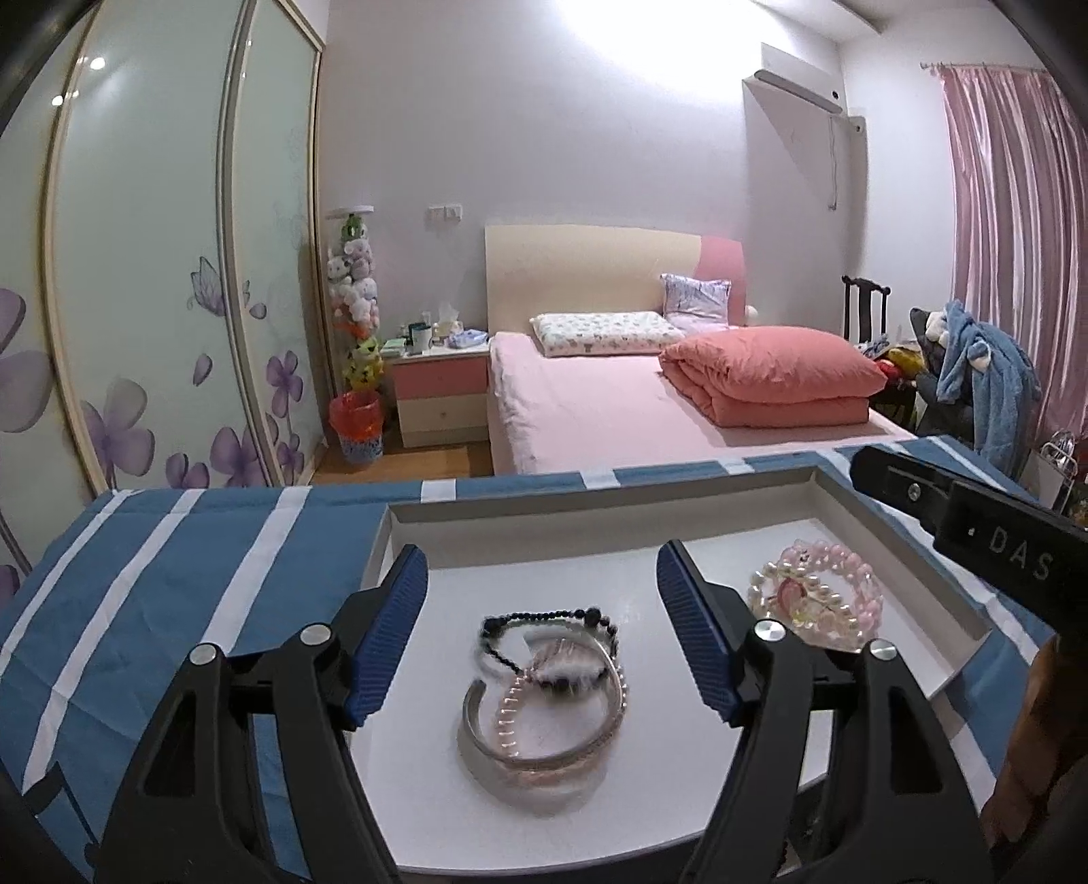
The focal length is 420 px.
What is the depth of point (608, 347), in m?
1.729
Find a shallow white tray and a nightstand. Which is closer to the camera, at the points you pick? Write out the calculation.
Shallow white tray: pixel (583, 547), depth ≈ 26.0 cm
Nightstand: pixel (440, 388), depth ≈ 184.8 cm
Depths: 26.0 < 184.8
Closer to the camera: shallow white tray
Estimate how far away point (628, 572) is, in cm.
24.0
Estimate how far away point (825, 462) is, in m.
0.355
